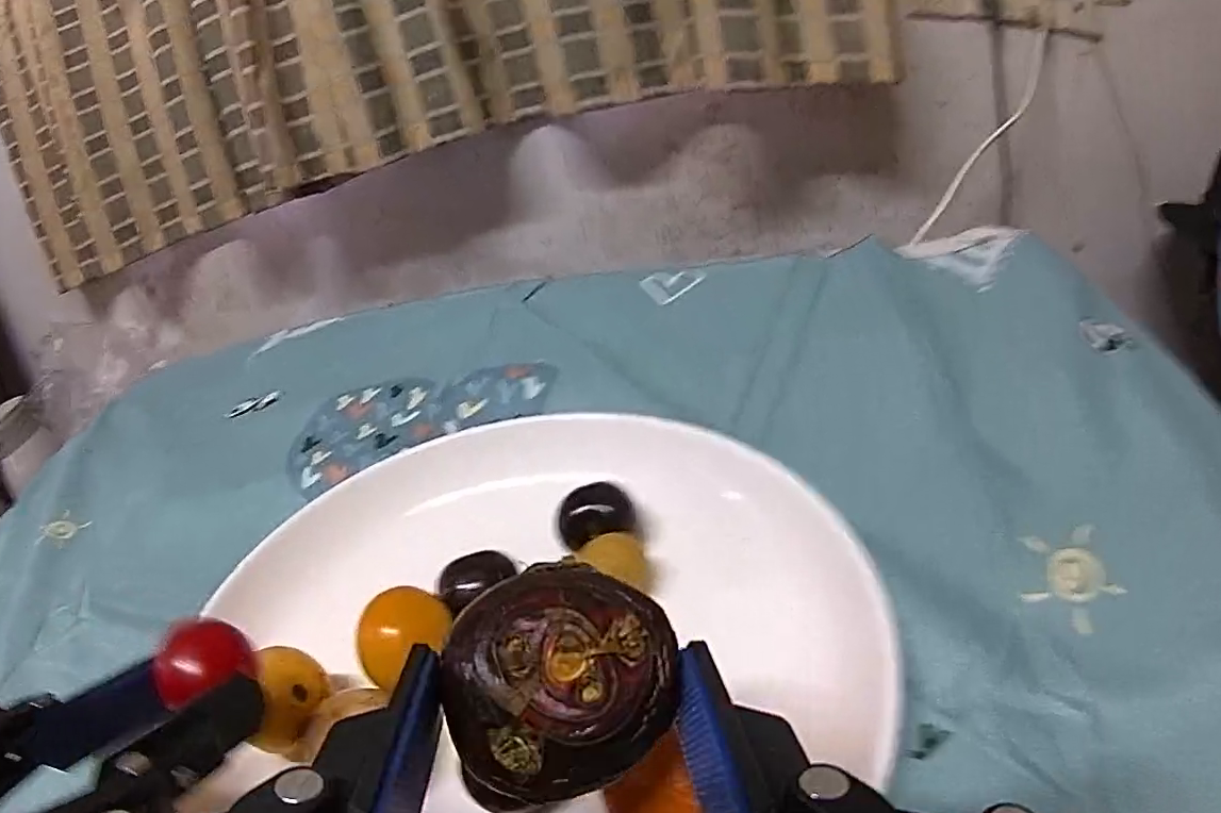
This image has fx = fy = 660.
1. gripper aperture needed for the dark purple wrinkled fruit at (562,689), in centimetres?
4.4 centimetres
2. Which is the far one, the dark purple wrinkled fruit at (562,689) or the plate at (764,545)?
the plate
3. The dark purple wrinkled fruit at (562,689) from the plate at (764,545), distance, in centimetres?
13.9 centimetres
